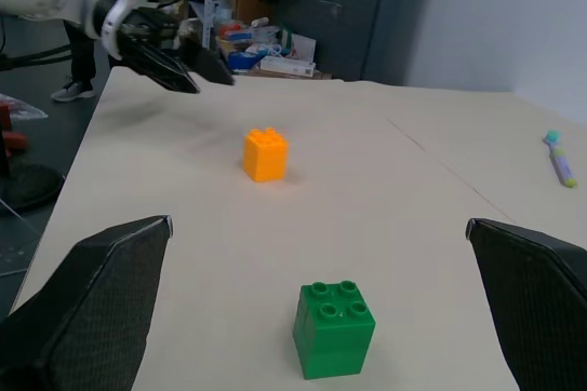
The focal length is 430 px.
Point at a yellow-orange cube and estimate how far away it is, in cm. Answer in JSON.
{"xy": [264, 160], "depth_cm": 32.4}
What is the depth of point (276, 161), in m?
0.331
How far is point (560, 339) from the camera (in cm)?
6.3
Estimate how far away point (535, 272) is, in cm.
6.9
